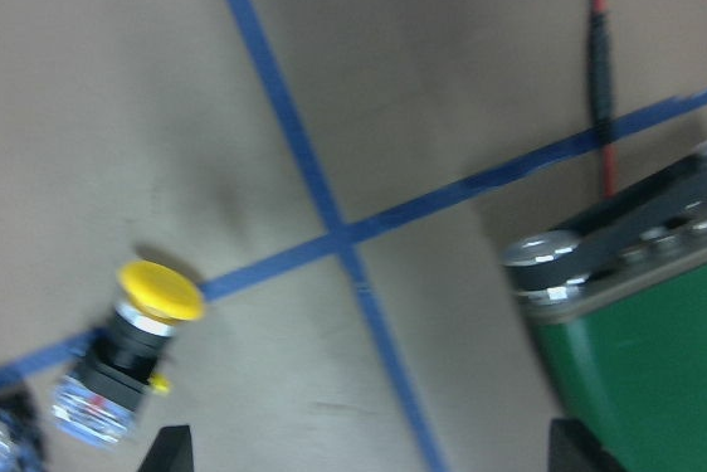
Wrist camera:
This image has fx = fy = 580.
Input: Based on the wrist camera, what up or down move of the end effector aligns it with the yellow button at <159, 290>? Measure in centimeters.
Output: 2.0 centimetres up
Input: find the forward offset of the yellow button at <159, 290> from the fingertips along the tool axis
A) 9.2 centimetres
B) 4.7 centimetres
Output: A)
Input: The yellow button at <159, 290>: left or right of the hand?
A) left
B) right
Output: A)
